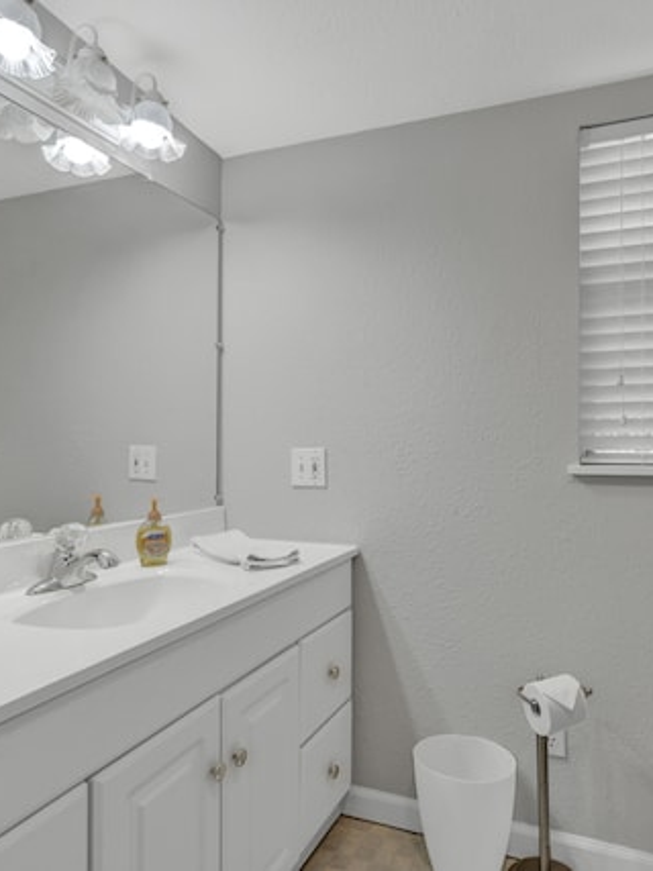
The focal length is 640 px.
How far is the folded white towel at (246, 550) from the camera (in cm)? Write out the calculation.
Edge pixels: (195, 537), (293, 565)
Real size ≈ 29.2 cm
Apparent size = √((293 - 195)² + (565 - 537)²) = 102 px
Distance from the camera = focal length × real size / apparent size = 640 × 29.2 / 102 = 183.2 cm
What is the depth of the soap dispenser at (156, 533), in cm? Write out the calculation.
Edge pixels: (153, 498), (153, 567)
Real size ≈ 19.2 cm
Apparent size = 567 - 498 = 69 px
Distance from the camera = focal length × real size / apparent size = 640 × 19.2 / 69 = 178.1 cm
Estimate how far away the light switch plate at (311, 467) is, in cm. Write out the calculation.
Edge pixels: (308, 447), (308, 488)
Real size ≈ 13.5 cm
Apparent size = 488 - 447 = 41 px
Distance from the camera = focal length × real size / apparent size = 640 × 13.5 / 41 = 210.7 cm
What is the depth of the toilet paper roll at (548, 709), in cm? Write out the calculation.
Edge pixels: (524, 713), (587, 696)
Real size ≈ 16.6 cm
Apparent size = √((587 - 524)² + (713 - 696)²) = 65 px
Distance from the camera = focal length × real size / apparent size = 640 × 16.6 / 65 = 163.4 cm
